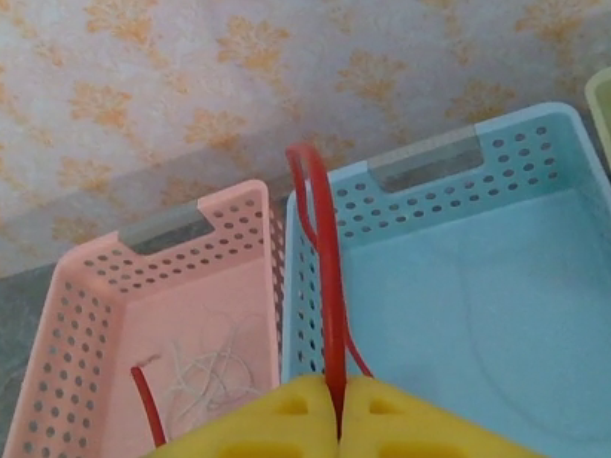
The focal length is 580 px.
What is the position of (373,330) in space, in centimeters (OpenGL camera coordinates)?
(5.1, -7.5, -43.3)

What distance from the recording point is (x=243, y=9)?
40.3cm

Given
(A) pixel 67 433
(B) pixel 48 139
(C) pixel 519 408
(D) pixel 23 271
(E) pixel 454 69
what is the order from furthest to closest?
(D) pixel 23 271
(B) pixel 48 139
(A) pixel 67 433
(E) pixel 454 69
(C) pixel 519 408

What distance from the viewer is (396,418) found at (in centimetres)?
7.7

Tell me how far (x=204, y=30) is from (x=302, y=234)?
6.47 inches

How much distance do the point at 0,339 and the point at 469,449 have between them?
66.6 centimetres

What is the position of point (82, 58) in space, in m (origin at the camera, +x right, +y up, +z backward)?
(-0.169, 0.130, -0.443)

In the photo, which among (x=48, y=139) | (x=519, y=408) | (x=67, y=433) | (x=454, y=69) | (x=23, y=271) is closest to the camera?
(x=519, y=408)

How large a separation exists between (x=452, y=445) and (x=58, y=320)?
18.82 inches

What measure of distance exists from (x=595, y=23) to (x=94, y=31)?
365 millimetres

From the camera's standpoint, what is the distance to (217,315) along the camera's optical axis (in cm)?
50.9

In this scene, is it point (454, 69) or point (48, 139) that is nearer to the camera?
point (454, 69)

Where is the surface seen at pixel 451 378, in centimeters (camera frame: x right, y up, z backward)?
(9.7, -9.9, -38.7)

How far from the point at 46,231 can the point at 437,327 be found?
16.86 inches

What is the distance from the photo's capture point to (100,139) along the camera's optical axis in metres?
0.513

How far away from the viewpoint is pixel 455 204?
43.7 centimetres

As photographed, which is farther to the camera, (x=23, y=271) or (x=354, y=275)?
(x=23, y=271)

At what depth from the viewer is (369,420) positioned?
0.252ft

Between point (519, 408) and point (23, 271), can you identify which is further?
point (23, 271)

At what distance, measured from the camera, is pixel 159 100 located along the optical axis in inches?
18.72

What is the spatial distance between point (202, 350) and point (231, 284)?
0.060 metres

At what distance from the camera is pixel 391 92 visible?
458 mm

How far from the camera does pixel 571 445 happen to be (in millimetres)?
333
